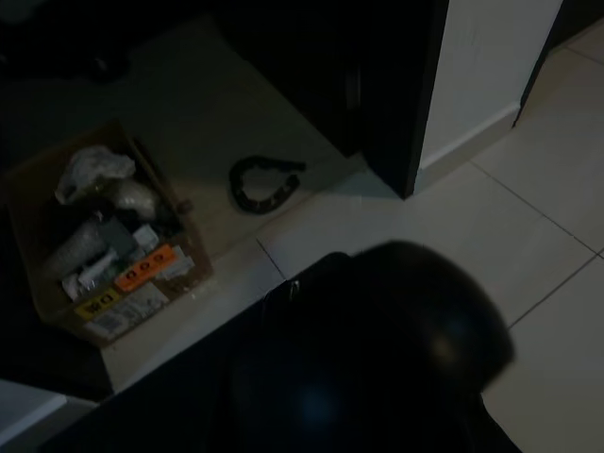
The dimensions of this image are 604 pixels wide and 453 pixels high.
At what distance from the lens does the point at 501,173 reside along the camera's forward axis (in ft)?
3.001

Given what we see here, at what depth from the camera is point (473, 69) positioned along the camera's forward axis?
69.6 centimetres

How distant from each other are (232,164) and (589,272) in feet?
2.770

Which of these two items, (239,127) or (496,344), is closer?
(496,344)

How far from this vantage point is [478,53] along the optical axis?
670 mm

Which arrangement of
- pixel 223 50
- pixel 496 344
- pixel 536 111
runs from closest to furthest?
1. pixel 496 344
2. pixel 536 111
3. pixel 223 50

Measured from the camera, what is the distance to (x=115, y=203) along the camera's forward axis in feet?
2.545

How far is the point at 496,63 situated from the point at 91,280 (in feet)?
2.940

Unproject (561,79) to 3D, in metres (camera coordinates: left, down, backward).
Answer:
(-0.734, -0.402, -1.061)

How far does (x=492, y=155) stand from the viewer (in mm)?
948

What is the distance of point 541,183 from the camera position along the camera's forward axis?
88.5cm

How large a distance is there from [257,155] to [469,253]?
57.7 cm

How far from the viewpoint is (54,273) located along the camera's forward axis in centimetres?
75.1

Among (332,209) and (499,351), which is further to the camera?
(332,209)

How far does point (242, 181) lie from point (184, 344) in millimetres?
419

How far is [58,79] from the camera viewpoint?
1.313 m

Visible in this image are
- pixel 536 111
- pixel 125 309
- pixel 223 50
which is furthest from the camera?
pixel 223 50

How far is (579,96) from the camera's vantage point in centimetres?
101.6

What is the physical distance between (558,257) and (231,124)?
2.867 feet

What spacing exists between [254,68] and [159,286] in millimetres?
794

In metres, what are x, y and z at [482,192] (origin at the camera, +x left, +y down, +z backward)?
(-0.427, -0.070, -0.886)

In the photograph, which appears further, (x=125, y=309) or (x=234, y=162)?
(x=234, y=162)

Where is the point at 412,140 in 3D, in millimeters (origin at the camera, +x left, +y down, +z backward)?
(-221, -162, -744)
